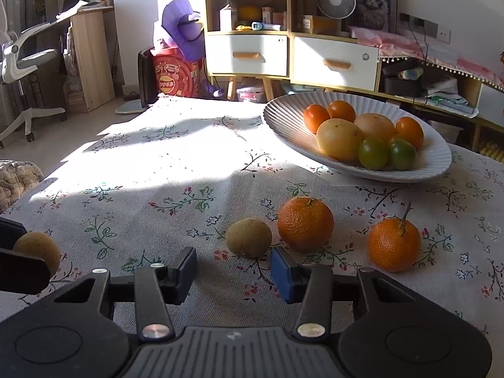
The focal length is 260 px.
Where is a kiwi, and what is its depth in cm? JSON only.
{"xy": [248, 237], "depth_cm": 15.7}
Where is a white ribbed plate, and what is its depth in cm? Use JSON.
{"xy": [283, 112], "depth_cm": 28.4}
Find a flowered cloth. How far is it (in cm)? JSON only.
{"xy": [163, 184], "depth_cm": 22.6}
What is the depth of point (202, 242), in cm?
17.6
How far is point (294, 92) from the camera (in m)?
1.135
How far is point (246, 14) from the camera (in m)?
1.032
